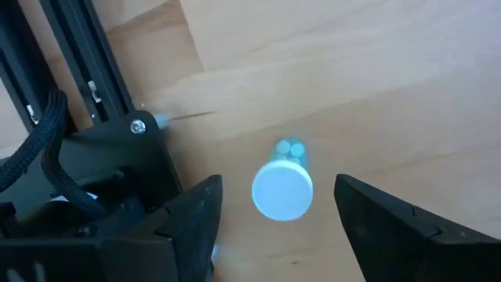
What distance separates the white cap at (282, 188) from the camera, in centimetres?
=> The camera is 10.9 centimetres from the white cap at (282, 188).
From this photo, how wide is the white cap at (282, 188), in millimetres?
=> I'd estimate 26 millimetres.
